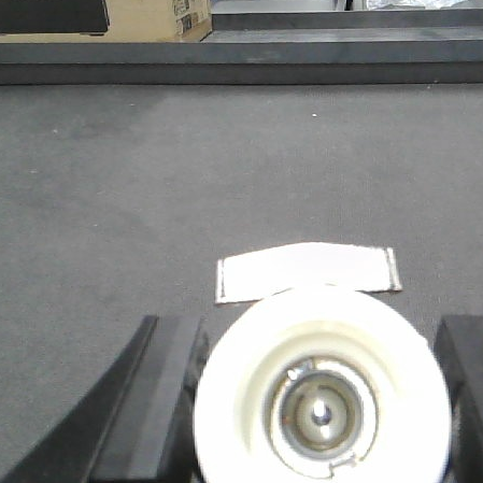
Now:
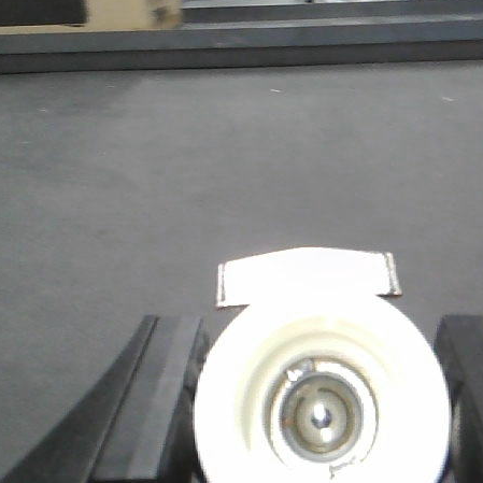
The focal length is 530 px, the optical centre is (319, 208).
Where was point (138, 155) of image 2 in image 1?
[158, 192]
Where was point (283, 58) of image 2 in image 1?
[323, 76]
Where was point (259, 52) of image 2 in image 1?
[297, 68]
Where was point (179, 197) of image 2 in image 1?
[203, 250]
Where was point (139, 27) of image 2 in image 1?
[164, 37]
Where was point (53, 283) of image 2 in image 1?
[49, 367]
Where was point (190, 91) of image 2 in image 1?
[219, 112]
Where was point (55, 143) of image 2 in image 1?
[66, 173]
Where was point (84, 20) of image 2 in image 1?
[103, 29]
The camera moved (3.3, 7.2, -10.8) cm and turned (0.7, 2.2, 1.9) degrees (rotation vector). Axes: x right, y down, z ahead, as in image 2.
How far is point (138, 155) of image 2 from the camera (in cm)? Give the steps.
Match in image 1: (158, 192)
Lens distortion: small
Without the rotation = (158, 192) rotated by (-0.7, -2.2, -1.9) degrees = (135, 204)
Disparity in y = 204 − 155 = 49 px
Pixels from centre = 204 − 208 = -4 px
Depth = (focal length × move down − pixels from centre × move ahead) / disparity = (530 × 7.2 − (-4) × (-10.8)) / 49 = (3816 − 43.2) / 49 = 3772.8 / 49 = 77.0 cm
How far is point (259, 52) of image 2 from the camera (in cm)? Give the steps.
Match in image 1: (297, 68)
Lens distortion: small
Without the rotation = (297, 68) rotated by (-0.7, -2.2, -1.9) degrees = (272, 76)
Disparity in y = 76 − 52 = 24 px
Pixels from centre = 76 − 208 = -132 px
Depth = (focal length × move down − pixels from centre × move ahead) / disparity = (530 × 7.2 − (-132) × (-10.8)) / 24 = (3816 − 1425.6) / 24 = 2390.4 / 24 = 99.6 cm
